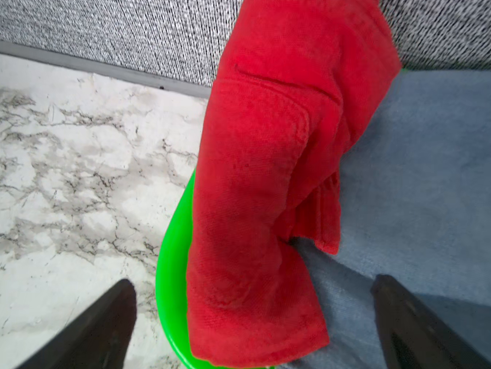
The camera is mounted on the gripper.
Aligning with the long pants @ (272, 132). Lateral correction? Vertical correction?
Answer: 9 millimeters to the right, 40 millimeters up
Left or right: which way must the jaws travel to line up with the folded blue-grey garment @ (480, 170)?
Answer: right
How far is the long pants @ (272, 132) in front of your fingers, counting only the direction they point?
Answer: 58 millimeters
